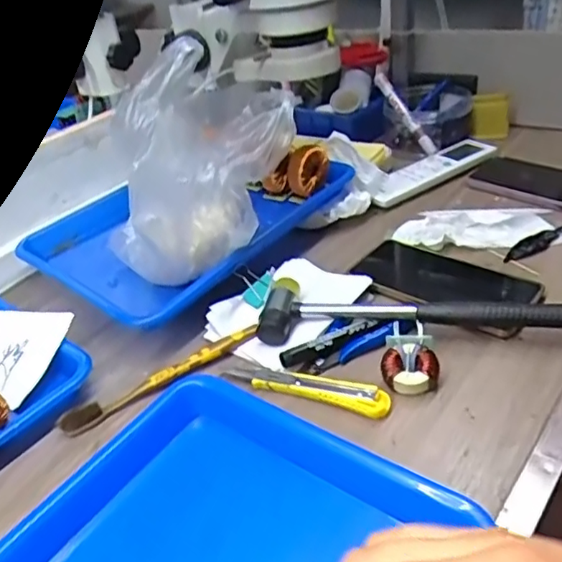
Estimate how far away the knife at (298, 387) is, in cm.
45.9
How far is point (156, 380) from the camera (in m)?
0.483
